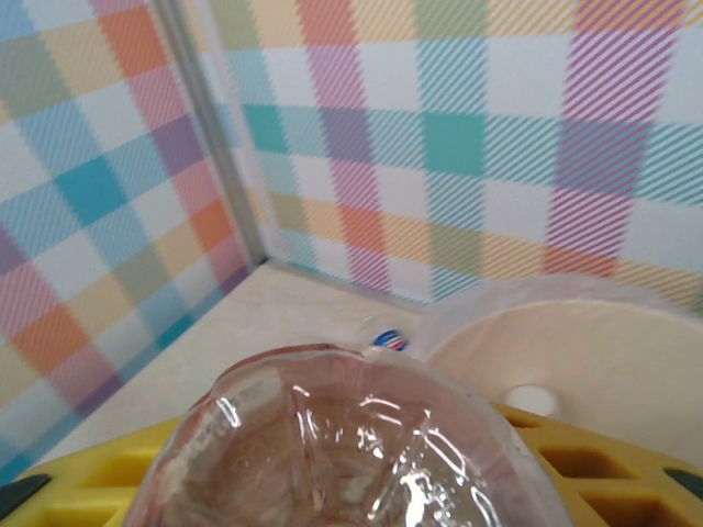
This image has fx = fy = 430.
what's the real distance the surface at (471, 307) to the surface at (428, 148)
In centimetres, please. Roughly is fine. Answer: Roughly 34 cm.
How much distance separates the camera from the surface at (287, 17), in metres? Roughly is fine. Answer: Looks like 0.61 m.
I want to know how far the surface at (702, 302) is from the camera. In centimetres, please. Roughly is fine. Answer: Somewhere near 52 cm.
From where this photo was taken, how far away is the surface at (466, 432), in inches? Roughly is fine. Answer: Roughly 3 in from the viewpoint.
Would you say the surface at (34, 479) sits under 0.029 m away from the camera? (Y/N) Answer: N
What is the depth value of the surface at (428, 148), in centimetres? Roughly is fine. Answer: About 60 cm from the camera.
